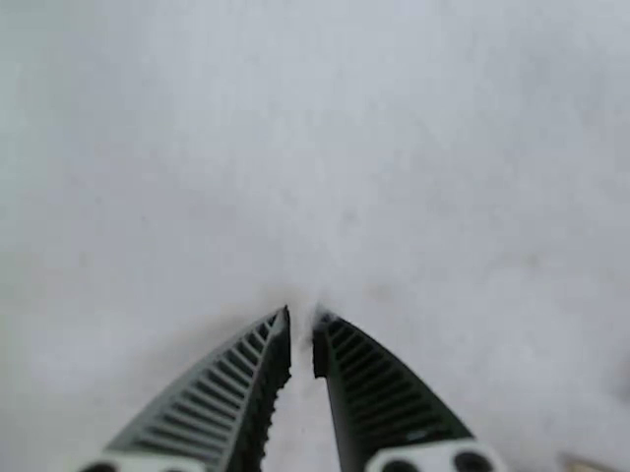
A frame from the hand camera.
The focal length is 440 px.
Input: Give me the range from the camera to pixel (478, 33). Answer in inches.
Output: 5.4 inches.
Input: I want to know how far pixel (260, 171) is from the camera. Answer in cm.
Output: 13.7 centimeters.
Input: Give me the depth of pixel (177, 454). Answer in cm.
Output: 8.0 centimeters.
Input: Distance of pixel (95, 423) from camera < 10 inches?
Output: Yes.
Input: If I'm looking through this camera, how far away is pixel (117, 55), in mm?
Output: 136 millimeters.
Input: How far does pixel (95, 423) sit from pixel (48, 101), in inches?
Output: 4.0 inches.
